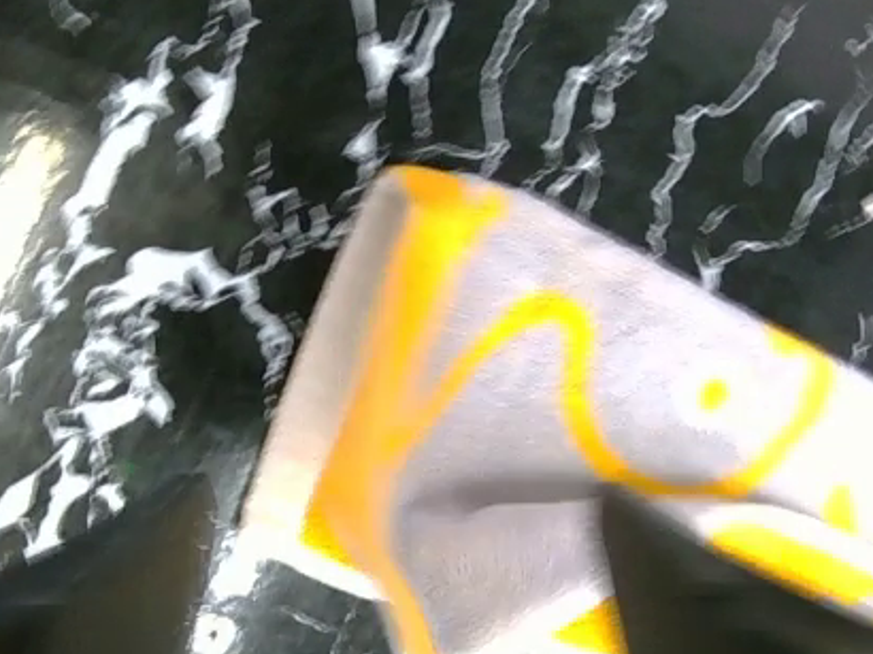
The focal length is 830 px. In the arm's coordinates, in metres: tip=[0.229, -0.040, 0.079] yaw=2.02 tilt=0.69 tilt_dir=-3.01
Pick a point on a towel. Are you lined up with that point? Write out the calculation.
Towel: pixel (503, 361)
Spot straight below the gripper: (338, 424)
Error right in the image: about 0.043 m
Error up in the image: about 0.015 m
Image right, in the arm's axes = (cos(yaw), sin(yaw)) = (cos(2.02), sin(2.02)) = (-0.434, 0.901)
Image up, in the arm's axes = (-sin(yaw), cos(yaw)) = (-0.901, -0.434)
Move = error right * image right + error up * image up = 0.043 * (-0.434, 0.901) + 0.015 * (-0.901, -0.434) = (-0.032, 0.032) m
New position = tip + move = (0.229, -0.040) + (-0.032, 0.032) = (0.197, -0.008) m
Length of the move = sqrt((-0.032)^2 + 0.032^2) = 0.045 m
Lined up (within 0.02 m)? 0.045 >= 0.02, so no
